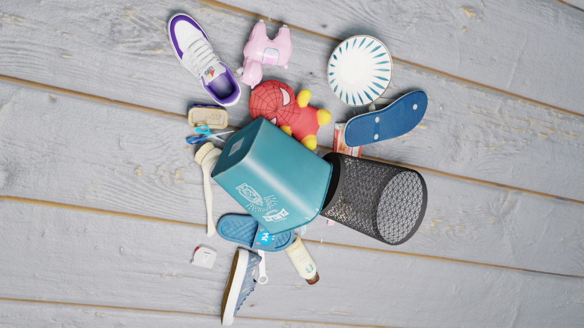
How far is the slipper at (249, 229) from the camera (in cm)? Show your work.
Edge pixels: (218, 221), (290, 244)
Real size across the view ≈ 20.7 cm
Size in pixels = sqrt((290 - 218)^2 + (244 - 221)^2) = 76 px
Focal length ≈ 420 px
Depth = focal length * real size / size in pixels = 420 * 20.7 / 76 = 114.4 cm
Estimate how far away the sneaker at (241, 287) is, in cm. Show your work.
Edge pixels: (249, 250), (228, 326)
Real size across the view ≈ 22.2 cm
Size in pixels = sqrt((249 - 228)^2 + (326 - 250)^2) = 79 px
Depth = focal length * real size / size in pixels = 420 * 22.2 / 79 = 118.0 cm
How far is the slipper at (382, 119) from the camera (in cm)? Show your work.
Edge pixels: (344, 140), (427, 103)
Real size across the view ≈ 24.9 cm
Size in pixels = sqrt((427 - 344)^2 + (140 - 103)^2) = 91 px
Depth = focal length * real size / size in pixels = 420 * 24.9 / 91 = 114.9 cm
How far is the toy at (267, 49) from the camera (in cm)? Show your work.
Edge pixels: (263, 20), (244, 83)
Real size across the view ≈ 15.7 cm
Size in pixels = sqrt((263 - 244)^2 + (83 - 20)^2) = 66 px
Depth = focal length * real size / size in pixels = 420 * 15.7 / 66 = 99.9 cm
